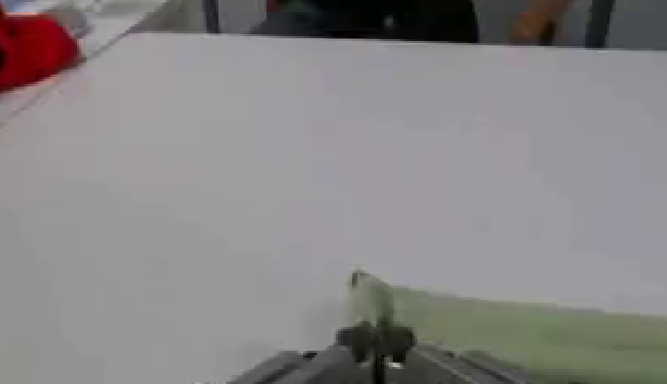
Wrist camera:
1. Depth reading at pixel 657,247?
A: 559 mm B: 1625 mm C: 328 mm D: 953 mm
C
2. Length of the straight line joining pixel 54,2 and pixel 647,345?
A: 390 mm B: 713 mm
B
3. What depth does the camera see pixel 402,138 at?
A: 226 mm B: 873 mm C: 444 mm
C
